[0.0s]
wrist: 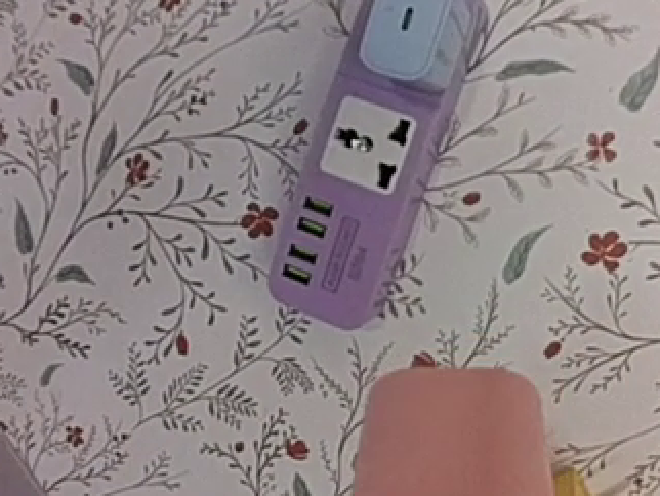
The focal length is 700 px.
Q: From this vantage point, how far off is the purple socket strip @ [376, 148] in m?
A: 0.289
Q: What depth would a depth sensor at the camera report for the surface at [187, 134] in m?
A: 0.349
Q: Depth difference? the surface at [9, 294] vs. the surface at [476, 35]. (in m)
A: 0.100
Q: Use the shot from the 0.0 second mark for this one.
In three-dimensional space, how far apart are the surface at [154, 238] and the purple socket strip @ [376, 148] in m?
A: 0.138
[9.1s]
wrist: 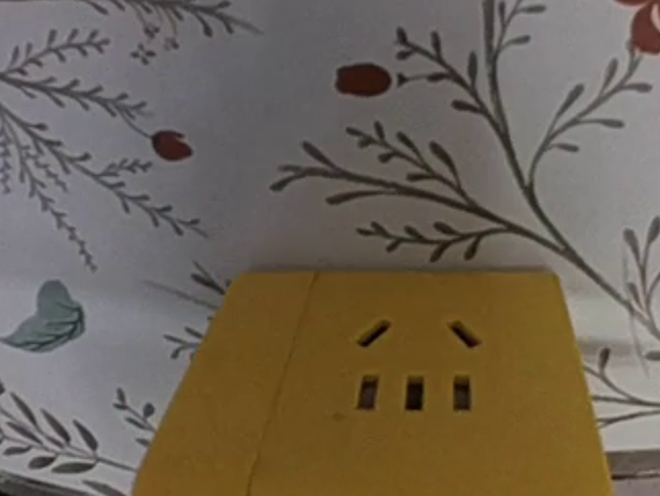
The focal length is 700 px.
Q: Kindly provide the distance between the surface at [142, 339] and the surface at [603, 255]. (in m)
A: 0.093
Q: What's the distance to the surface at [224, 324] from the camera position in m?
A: 0.113
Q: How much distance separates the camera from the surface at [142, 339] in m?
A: 0.143
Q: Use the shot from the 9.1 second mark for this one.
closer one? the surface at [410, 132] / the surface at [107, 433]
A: surface at [410, 132]
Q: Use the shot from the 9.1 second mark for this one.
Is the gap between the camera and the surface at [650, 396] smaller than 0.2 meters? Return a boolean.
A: True
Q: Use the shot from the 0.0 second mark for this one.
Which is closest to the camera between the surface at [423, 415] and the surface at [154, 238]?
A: surface at [423, 415]
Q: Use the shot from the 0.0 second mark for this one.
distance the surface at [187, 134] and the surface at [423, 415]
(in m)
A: 0.280
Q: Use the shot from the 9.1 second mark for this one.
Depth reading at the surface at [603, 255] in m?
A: 0.118
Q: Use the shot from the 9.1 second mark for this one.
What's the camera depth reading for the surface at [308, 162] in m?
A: 0.119
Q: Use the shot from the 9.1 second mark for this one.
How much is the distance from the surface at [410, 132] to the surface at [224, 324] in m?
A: 0.044
